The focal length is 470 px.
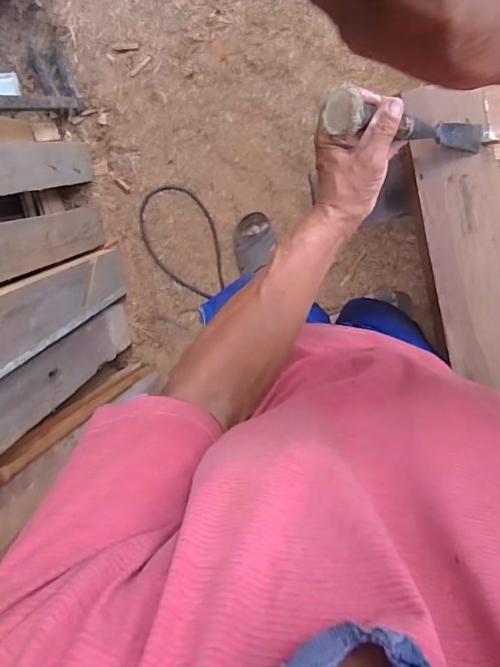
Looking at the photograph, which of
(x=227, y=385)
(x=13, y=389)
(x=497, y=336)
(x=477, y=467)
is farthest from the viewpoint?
(x=13, y=389)

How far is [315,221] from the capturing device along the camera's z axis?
0.446m

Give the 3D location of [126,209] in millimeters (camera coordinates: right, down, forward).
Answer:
(-339, -351, 1253)

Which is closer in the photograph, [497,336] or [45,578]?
[45,578]

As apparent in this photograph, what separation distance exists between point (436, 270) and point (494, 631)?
1.504 ft

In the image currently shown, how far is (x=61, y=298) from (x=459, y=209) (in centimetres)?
79.3

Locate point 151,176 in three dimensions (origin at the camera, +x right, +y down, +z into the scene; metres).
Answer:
(-0.271, -0.440, 1.229)

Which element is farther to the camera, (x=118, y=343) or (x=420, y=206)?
(x=118, y=343)

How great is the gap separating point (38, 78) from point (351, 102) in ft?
3.500

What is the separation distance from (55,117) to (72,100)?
71mm

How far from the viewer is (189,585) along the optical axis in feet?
0.757

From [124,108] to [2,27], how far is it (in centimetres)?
38.0

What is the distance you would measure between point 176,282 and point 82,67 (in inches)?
24.84

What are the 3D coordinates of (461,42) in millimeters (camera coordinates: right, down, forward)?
(66, -90, 129)

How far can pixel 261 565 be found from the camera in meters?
0.239

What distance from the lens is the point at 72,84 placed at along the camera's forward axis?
3.734ft

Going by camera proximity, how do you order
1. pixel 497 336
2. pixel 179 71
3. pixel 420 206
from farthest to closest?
pixel 179 71, pixel 497 336, pixel 420 206

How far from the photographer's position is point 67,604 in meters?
0.226

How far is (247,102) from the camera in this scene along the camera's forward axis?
1.174m

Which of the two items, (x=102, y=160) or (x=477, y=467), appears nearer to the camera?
(x=477, y=467)

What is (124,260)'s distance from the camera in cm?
129.6

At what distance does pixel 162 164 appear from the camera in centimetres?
122.4

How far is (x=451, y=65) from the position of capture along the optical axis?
0.447 ft
